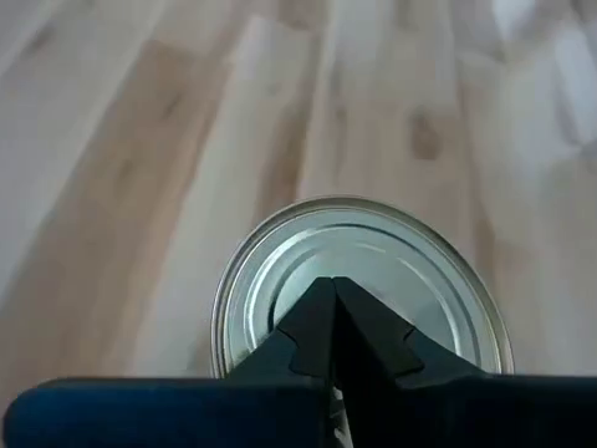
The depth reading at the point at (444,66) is 255 millimetres.
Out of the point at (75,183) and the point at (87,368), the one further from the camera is the point at (75,183).
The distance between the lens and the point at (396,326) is 75 millimetres.
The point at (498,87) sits 259 millimetres from the camera.
